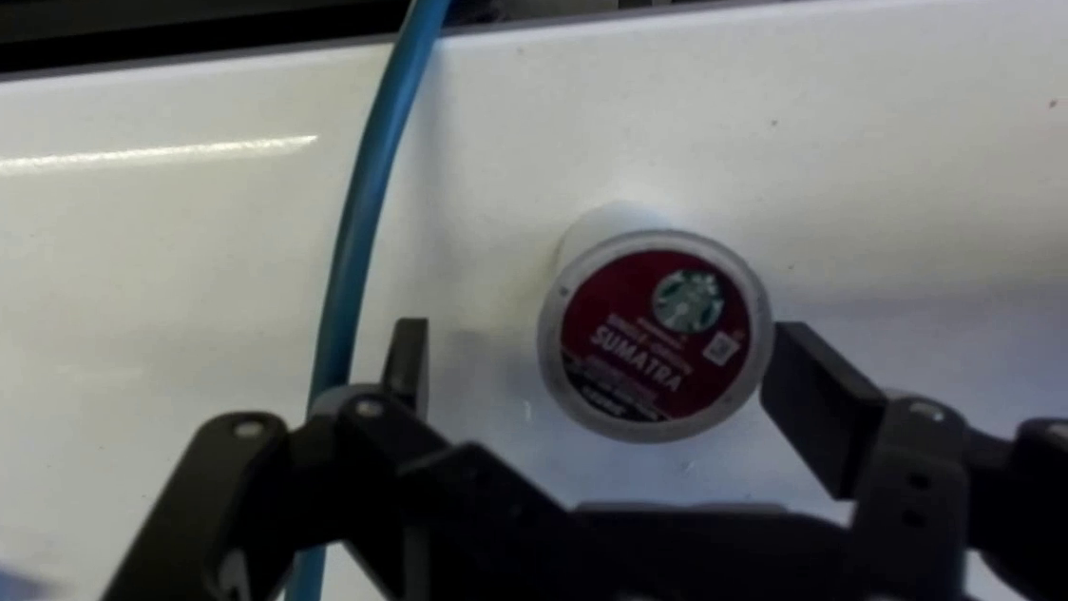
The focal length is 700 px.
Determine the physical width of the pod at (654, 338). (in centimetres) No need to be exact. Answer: 5
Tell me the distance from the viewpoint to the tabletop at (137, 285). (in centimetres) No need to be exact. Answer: 20
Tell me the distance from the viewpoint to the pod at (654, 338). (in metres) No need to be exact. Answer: 0.15
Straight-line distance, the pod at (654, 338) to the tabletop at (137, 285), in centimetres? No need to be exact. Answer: 14
